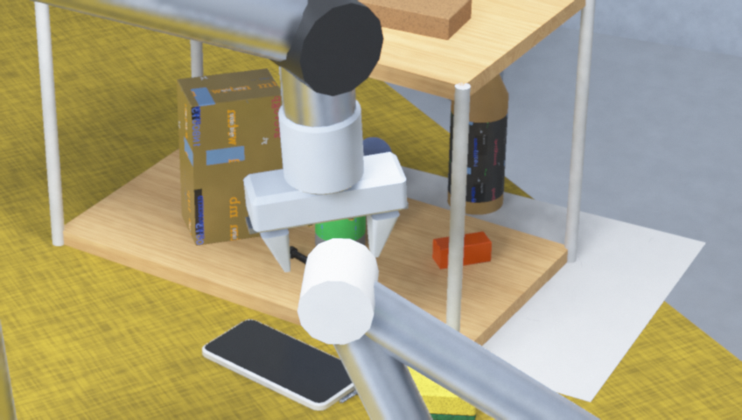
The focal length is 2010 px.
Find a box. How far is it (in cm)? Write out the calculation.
Position in the image: (225, 149)
Edge pixels: (228, 72), (234, 240)
Size in the image = sqrt((234 - 228)^2 + (240 - 72)^2) = 168 px
True size ≈ 17.4 cm
Distance = focal length * true size / size in the image = 2010 * 17.4 / 168 = 208.2 cm
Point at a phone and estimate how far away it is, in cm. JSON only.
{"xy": [281, 364], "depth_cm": 190.3}
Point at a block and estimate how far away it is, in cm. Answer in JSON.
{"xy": [472, 249], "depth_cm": 204.3}
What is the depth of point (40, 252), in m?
2.09
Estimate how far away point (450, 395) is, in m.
1.83
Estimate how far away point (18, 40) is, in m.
2.55
